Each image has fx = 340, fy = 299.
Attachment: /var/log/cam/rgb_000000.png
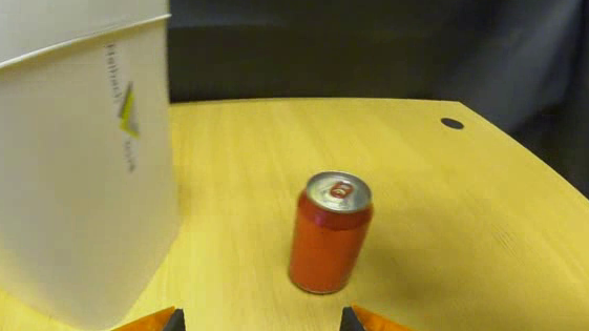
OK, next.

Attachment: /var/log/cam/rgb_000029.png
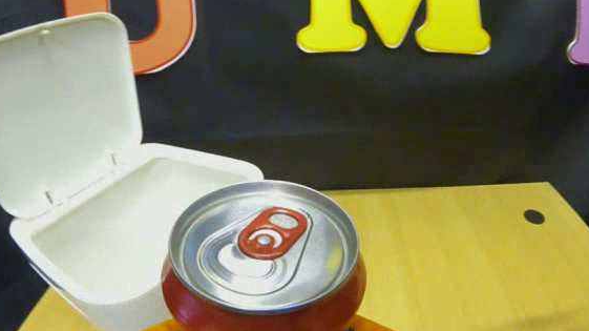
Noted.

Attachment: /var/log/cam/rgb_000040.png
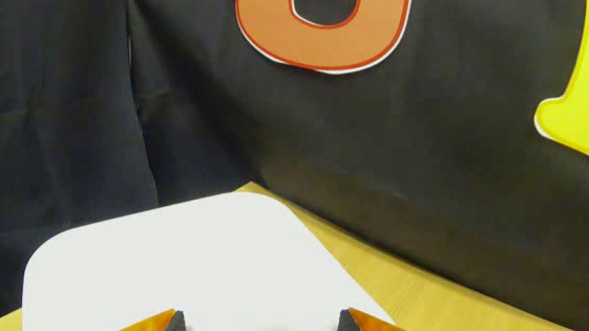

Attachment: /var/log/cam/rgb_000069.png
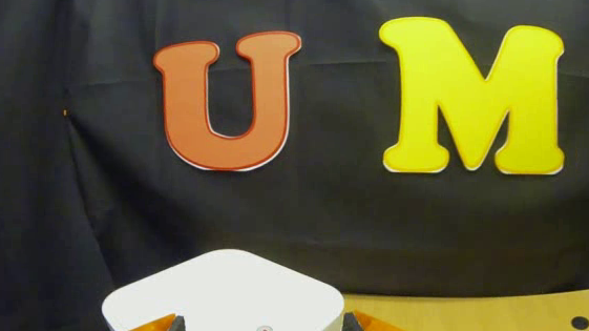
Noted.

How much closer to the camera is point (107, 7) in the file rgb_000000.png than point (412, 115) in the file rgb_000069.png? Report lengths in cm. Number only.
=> 37.4
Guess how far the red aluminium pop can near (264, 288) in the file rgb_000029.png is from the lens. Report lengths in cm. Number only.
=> 8.7
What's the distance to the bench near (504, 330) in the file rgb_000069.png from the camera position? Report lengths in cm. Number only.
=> 49.3
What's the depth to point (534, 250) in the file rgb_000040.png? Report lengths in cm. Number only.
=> 34.8
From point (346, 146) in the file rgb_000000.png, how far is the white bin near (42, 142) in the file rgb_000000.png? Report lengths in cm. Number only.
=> 44.5
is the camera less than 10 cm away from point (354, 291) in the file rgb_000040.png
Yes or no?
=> No
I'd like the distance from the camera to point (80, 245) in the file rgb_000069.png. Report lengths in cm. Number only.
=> 76.8
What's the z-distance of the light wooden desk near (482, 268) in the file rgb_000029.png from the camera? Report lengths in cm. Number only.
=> 48.3
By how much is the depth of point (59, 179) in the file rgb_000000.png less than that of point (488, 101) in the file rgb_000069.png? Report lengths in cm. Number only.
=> 33.0
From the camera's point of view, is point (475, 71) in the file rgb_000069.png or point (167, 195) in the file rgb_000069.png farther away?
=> point (167, 195) in the file rgb_000069.png
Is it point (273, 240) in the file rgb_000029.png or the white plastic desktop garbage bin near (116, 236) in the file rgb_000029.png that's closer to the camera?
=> point (273, 240) in the file rgb_000029.png
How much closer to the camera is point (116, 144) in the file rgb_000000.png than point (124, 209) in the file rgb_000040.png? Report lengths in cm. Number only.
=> 61.3
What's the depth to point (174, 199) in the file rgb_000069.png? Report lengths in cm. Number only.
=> 69.0
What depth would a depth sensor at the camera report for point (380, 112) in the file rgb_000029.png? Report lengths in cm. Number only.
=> 56.6
